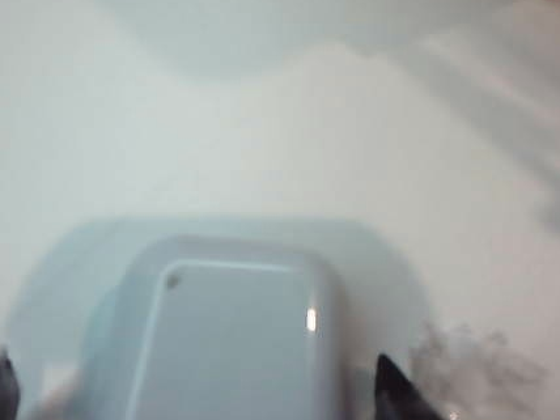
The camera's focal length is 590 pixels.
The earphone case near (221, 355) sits 0.2 inches from the gripper's fingertips.
